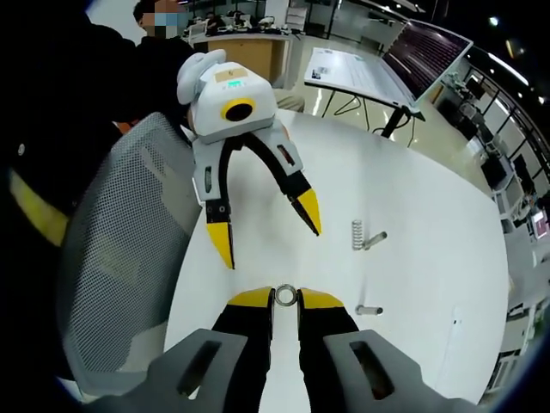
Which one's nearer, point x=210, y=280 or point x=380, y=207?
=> The closer one is point x=210, y=280.
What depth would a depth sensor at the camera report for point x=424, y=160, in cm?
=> Estimated at 41.8cm.
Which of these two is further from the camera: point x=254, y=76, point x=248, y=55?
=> Point x=248, y=55 is further.
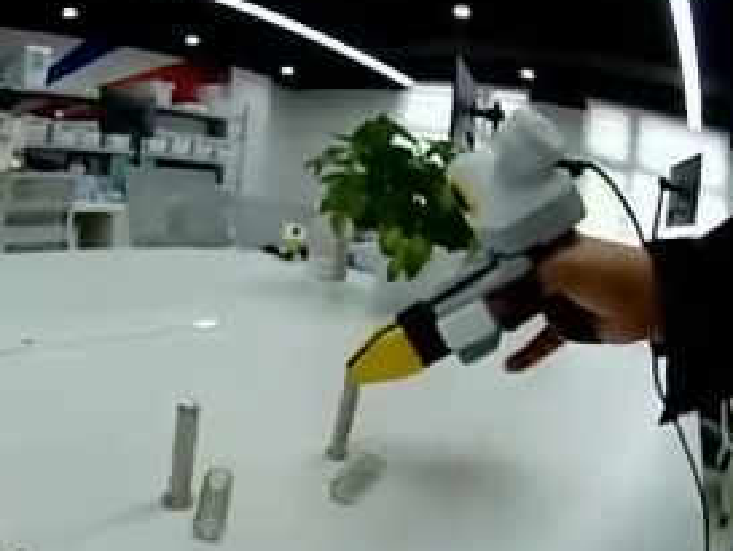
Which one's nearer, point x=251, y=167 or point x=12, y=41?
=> The closer one is point x=12, y=41.
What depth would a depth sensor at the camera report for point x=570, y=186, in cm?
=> Estimated at 32.4cm.
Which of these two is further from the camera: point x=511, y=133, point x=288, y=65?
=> Point x=288, y=65 is further.
